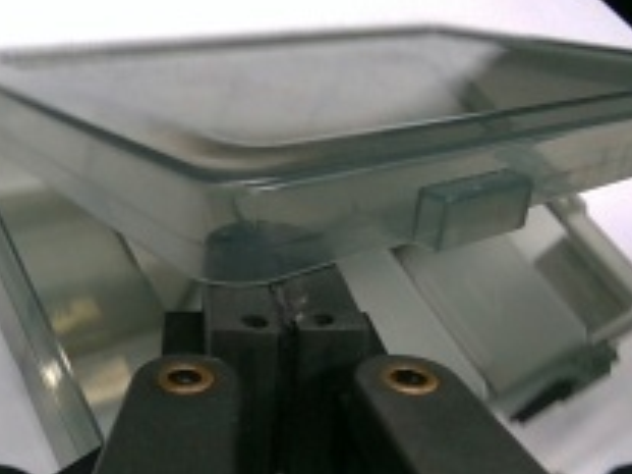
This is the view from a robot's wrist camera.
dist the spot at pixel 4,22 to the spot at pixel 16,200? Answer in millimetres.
Roughly 92 millimetres in a straight line.

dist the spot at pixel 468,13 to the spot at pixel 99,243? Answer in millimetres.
Roughly 309 millimetres in a straight line.

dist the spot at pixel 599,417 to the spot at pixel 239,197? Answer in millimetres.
Roughly 216 millimetres in a straight line.

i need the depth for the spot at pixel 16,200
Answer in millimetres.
It's roughly 193 millimetres from the lens.

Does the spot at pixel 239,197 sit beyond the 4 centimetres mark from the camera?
yes

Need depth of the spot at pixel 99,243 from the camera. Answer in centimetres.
It's roughly 19.8 centimetres from the lens.

